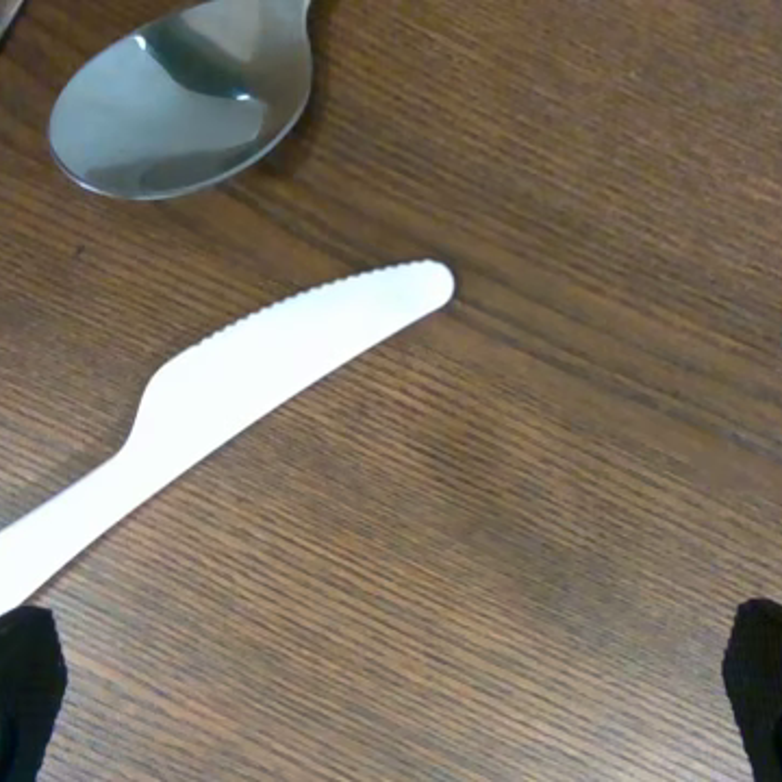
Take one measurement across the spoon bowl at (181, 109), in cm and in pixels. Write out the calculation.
Real size ~ 5.7 cm
Opposite edges: (57, 99), (307, 99)
Apparent size = 307 - 57 = 250 px
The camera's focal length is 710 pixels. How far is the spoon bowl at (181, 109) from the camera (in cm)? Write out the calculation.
Depth = focal length * real size / apparent size = 710 * 5.7 / 250 = 16.2 cm
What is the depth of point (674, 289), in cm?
16.2
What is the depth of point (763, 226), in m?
0.163
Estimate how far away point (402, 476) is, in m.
0.160
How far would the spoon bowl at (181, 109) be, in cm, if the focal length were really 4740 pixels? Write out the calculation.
Depth = focal length * real size / apparent size = 4740 * 5.7 / 250 = 108.1 cm
